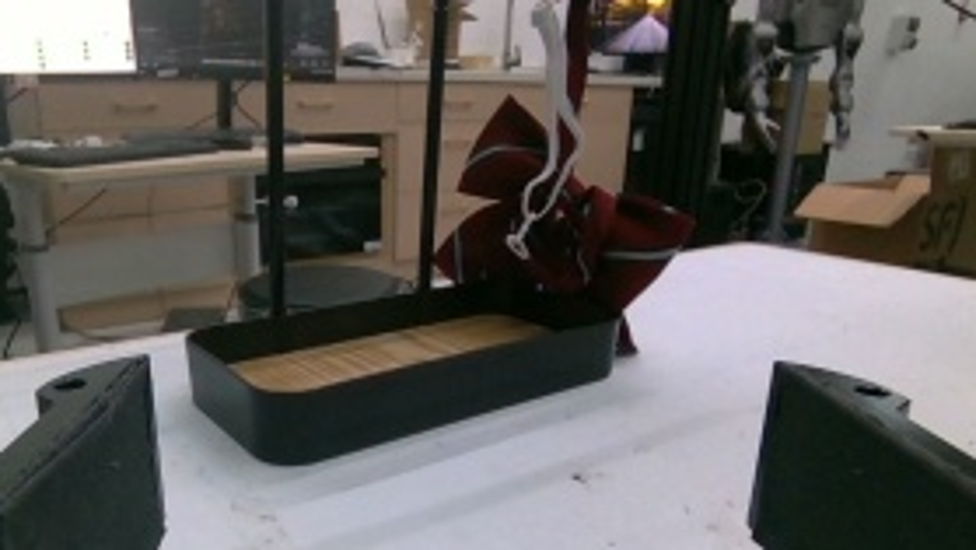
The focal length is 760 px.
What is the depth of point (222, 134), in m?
1.86
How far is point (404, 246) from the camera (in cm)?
308.1
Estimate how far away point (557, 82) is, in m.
0.36
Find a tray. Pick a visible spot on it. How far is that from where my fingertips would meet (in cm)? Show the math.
Where the fingertips would meet: pixel (446, 414), depth ≈ 11.4 cm
Tray: pixel (302, 397), depth ≈ 28.1 cm
Ahead = object depth − fingertip depth = 28.1 − 11.4 = 16.7 cm
Right of the fingertips ≈ -3.9 cm
Down from the fingertips ≈ 0.5 cm
Distance = √(ahead² + right² + down²) = √(16.7² + (-3.9)² + 0.5²) = 17.2 cm
